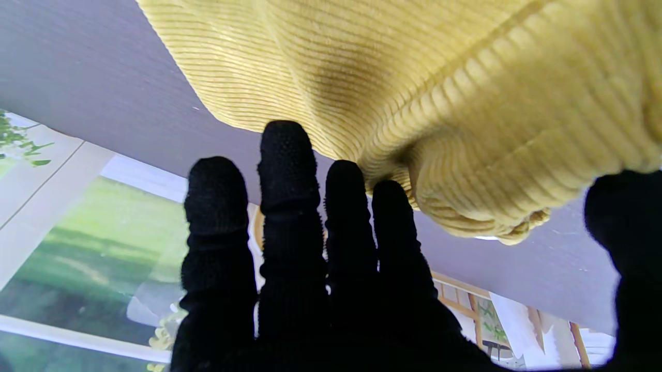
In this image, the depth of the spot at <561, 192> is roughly 6.3 cm.
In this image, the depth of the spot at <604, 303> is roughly 40.0 cm.
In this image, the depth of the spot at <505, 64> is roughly 6.2 cm.
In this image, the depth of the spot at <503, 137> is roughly 6.6 cm.
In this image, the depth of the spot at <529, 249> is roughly 29.0 cm.
